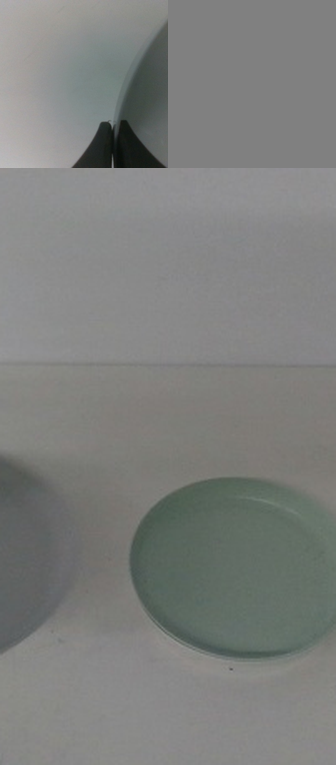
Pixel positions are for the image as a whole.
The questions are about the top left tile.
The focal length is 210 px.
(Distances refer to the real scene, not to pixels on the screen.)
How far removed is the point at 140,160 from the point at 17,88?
147 millimetres

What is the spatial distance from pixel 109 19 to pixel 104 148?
140mm

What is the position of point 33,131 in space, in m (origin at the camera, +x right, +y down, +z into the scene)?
(-0.047, 0.045, 0.208)

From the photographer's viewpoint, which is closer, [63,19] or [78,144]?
[63,19]

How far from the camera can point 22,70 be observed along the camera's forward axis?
195mm

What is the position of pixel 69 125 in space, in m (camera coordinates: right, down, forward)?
(-0.014, 0.041, 0.213)

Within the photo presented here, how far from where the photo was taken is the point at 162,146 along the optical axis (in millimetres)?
144

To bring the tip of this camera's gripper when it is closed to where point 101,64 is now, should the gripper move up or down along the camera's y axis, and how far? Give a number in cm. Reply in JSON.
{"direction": "up", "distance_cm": 5.0}

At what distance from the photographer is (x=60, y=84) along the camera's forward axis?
202 mm

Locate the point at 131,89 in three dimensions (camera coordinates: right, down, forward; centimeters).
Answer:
(3.1, 0.4, 13.6)

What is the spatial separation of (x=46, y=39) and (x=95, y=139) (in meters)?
0.12

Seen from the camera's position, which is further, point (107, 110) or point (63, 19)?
point (107, 110)

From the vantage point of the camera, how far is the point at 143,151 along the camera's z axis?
0.08 meters

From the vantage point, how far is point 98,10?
7.61 inches

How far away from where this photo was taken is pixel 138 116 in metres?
0.14

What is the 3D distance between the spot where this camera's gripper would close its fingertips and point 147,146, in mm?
37

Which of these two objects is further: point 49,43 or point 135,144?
point 49,43

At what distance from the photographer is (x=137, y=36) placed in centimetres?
20.4

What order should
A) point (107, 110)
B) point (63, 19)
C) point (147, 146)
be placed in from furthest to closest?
point (107, 110), point (63, 19), point (147, 146)

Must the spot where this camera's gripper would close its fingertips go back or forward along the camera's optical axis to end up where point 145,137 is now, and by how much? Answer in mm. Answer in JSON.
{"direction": "forward", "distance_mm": 22}

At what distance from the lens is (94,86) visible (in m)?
0.21

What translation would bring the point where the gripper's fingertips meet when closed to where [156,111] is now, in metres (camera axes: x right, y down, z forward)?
(0.031, -0.012, 0.019)

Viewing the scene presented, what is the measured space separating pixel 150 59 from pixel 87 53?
80 mm

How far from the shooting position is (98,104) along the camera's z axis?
0.698 feet

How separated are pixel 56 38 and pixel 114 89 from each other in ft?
0.24

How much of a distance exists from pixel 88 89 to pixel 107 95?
0.02 m

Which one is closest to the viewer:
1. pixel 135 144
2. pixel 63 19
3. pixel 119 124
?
pixel 135 144
